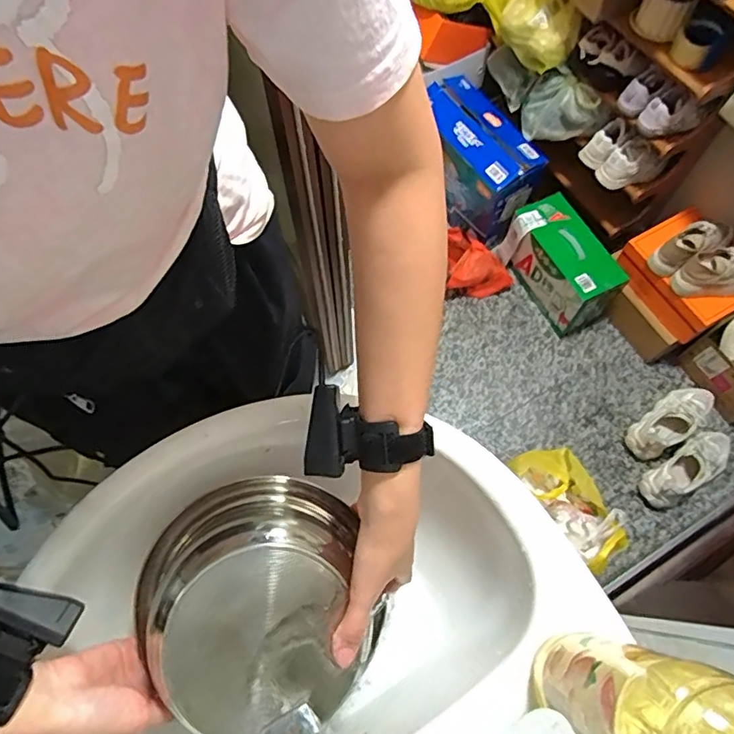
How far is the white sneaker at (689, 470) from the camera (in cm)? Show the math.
Opposite edges: (645, 502), (730, 437)
Actual size across the line of sight ≈ 27.7 cm
Apparent size = sqrt((730 - 645)^2 + (502 - 437)^2) = 107 px
Focal length ≈ 530 px
Distance = focal length * actual size / apparent size = 530 * 27.7 / 107 = 137.2 cm
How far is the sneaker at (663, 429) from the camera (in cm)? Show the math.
Opposite edges: (631, 453), (710, 392)
Actual size across the line of sight ≈ 26.9 cm
Apparent size = sqrt((710 - 631)^2 + (453 - 392)^2) = 100 px
Distance = focal length * actual size / apparent size = 530 * 26.9 / 100 = 142.6 cm
